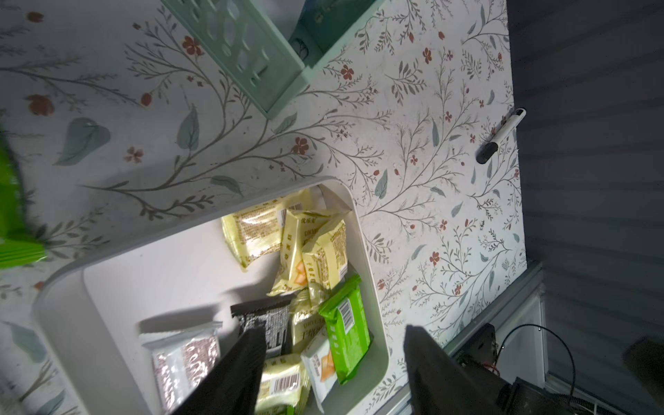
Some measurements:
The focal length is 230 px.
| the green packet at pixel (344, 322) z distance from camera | 20cm |
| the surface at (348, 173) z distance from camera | 25cm |
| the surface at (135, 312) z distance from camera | 17cm |
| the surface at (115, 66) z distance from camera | 16cm |
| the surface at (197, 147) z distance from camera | 18cm |
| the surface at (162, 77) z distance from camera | 17cm |
